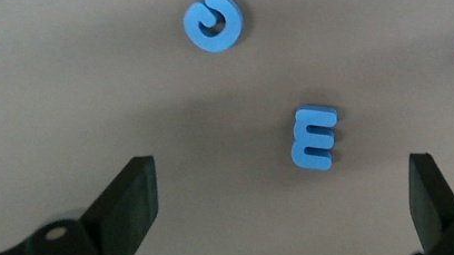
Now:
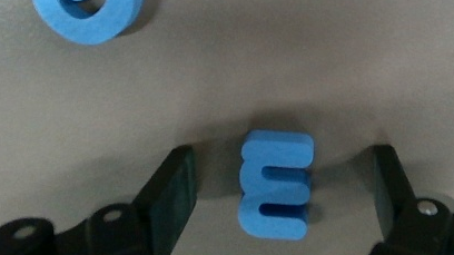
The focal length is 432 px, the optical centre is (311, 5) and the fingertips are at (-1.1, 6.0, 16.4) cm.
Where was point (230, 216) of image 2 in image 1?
[286, 152]
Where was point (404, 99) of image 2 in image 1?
[390, 90]
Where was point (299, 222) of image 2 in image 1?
[327, 159]
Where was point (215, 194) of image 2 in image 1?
[277, 140]
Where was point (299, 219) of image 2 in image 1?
[327, 158]
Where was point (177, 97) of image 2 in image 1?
[259, 82]
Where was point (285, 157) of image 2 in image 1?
[320, 120]
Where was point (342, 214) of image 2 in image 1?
[352, 157]
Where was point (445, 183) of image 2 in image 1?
[414, 140]
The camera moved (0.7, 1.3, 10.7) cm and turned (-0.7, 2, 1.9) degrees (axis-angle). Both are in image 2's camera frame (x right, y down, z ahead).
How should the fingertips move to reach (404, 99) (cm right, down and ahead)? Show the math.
In image 1: (390, 90)
Lens distortion: small
With the camera's turn undone = (390, 90) rotated by (0.7, -2, -1.9) degrees = (377, 82)
Parallax in x = 377 - 404 = -27 px
Pixels from centre = 377 - 311 = 66 px
Depth = (focal length * move right - pixels from centre * move ahead) / parallax = (432 * 0.7 - 66 * 10.7) / (-27) = (302.4 - 706.2) / (-27) = -403.8 / (-27) = 15.0 cm
Right of the camera = (x - centre x) * depth / focal length = (404 - 311) * 15.0 / 432 = 3.2 cm
Down from the camera = (y - centre y) * depth / focal length = (99 - 5) * 15.0 / 432 = 3.3 cm
Offset = (right, down, depth) - fingertips = (3.2, 3.3, 15.0) - (-1.1, 6.0, 16.4) = (4.3, -2.7, -1.4) cm
Is that point where the fingertips would close? no
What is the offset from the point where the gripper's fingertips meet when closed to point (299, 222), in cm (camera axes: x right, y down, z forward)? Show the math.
In image 1: (327, 159)
Lens distortion: small
With the camera's turn undone = (327, 159) rotated by (0.7, -2, -1.9) degrees = (317, 153)
Parallax in y = 153 - 222 = -69 px
Pixels from centre = 153 - 5 = 148 px
Depth = (focal length * move down - pixels from centre * move ahead) / parallax = (432 * 1.3 - 148 * 10.7) / (-69) = (561.6 - 1583.6) / (-69) = -1022 / (-69) = 14.8 cm
Right of the camera = (x - centre x) * depth / focal length = (299 - 311) * 14.8 / 432 = -0.4 cm
Down from the camera = (y - centre y) * depth / focal length = (222 - 5) * 14.8 / 432 = 7.4 cm
Offset = (right, down, depth) - fingertips = (-0.4, 7.4, 14.8) - (-1.1, 6.0, 16.4) = (0.7, 1.4, -1.6) cm
Is that point where the fingertips would close? maybe
